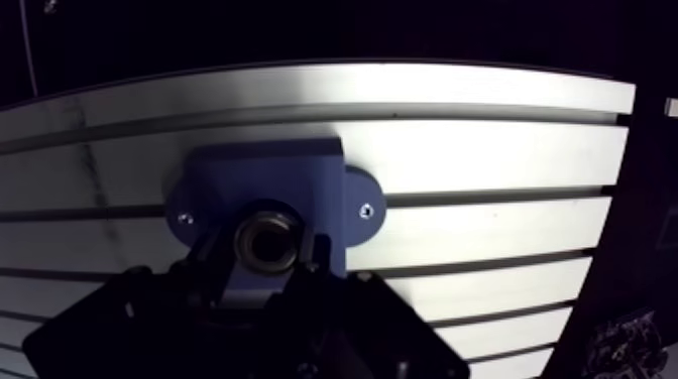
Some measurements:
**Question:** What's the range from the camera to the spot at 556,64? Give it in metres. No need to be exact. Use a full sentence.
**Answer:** The spot at 556,64 sits 0.18 m from the camera.

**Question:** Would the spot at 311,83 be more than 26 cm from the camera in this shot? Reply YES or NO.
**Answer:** NO

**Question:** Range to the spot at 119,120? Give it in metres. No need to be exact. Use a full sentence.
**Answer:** The spot at 119,120 appears at a camera distance of 0.18 m.

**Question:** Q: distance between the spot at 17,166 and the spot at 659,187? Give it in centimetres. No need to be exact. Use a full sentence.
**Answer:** In the real scene, the spot at 17,166 and the spot at 659,187 are separated by 207 cm, point to point.

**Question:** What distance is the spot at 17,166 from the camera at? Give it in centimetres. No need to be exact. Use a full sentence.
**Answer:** The spot at 17,166 has a depth from the camera of 19 cm.

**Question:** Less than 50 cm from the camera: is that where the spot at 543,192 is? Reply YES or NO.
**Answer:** YES

